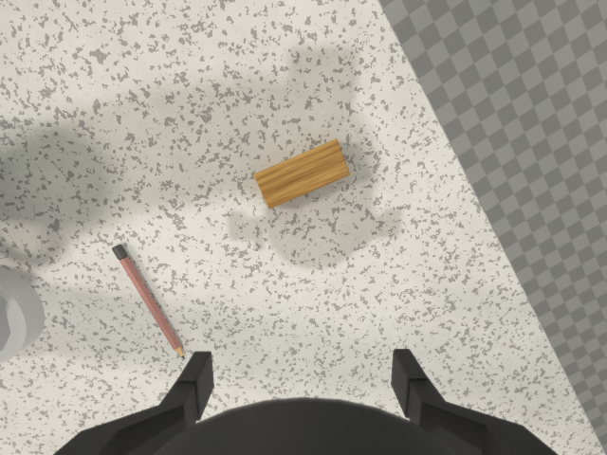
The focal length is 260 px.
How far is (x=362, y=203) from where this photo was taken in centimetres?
22.5

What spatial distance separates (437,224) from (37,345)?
38.6 cm

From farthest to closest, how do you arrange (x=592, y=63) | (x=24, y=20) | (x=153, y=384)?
(x=592, y=63) > (x=153, y=384) > (x=24, y=20)

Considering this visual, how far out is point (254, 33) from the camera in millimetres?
194

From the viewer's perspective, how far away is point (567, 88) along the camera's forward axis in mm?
823

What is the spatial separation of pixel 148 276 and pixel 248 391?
0.499 ft

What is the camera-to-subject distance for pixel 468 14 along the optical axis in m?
0.77

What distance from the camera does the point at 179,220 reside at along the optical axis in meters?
0.22

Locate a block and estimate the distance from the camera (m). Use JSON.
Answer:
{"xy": [302, 173], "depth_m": 0.201}

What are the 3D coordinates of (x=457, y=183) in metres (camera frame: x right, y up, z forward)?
(0.134, 0.038, 0.225)

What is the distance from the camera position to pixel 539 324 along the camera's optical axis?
26.0 cm

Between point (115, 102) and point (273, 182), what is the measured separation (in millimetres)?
137

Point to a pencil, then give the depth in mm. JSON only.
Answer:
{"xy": [147, 298], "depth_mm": 228}

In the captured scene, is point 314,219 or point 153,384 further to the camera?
point 153,384

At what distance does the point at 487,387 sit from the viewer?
274 millimetres

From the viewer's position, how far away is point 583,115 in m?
0.84

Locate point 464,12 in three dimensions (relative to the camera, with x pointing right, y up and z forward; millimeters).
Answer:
(476, 637, 764)

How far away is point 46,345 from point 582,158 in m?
1.39

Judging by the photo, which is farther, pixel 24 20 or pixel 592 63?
pixel 592 63
